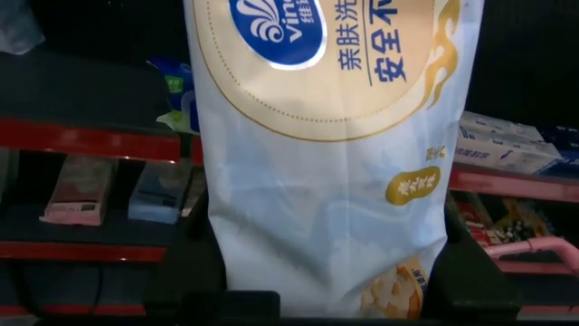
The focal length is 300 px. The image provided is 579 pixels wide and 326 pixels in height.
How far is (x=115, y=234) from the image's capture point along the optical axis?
0.72m

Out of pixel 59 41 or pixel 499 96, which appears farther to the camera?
pixel 499 96

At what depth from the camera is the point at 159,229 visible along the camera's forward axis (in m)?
0.74

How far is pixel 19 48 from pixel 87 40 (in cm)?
8.7

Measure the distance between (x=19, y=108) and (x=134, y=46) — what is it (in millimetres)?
193

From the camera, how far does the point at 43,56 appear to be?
455mm

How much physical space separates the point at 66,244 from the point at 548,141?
39.32 inches

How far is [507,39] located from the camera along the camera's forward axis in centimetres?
66.0

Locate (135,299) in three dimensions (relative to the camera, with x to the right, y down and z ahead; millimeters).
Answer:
(-474, 435, 971)

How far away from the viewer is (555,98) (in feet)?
2.69

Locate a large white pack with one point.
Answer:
[327, 155]

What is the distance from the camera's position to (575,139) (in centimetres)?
55.5

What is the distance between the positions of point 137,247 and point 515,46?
3.239ft

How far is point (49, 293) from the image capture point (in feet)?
3.09

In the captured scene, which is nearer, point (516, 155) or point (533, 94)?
point (516, 155)

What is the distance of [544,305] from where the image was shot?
1.10 metres

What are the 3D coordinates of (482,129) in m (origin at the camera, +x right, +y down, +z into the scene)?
(0.335, -0.058, 0.501)

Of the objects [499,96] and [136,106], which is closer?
[136,106]
